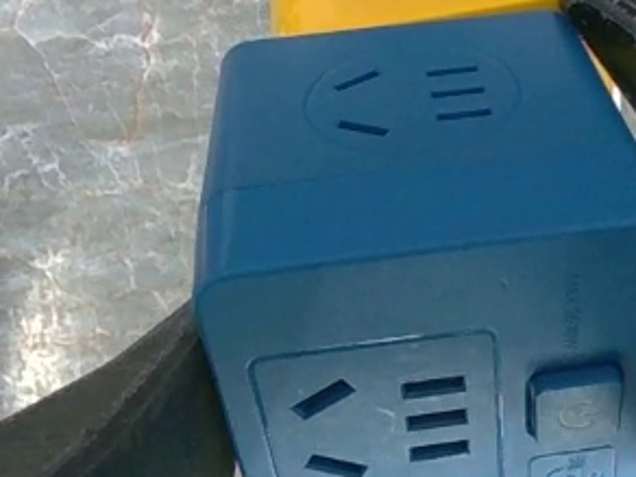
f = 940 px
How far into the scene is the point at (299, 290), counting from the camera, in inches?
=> About 4.4 in from the camera.
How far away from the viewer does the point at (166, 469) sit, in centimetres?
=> The point at (166, 469) sits about 10.7 cm away.
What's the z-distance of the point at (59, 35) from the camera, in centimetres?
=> About 25.4 cm from the camera.
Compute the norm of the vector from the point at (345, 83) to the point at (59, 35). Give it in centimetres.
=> Around 13.9 cm.
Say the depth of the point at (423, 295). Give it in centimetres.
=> Looks like 11.2 cm.
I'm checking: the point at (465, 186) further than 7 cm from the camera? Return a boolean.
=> True
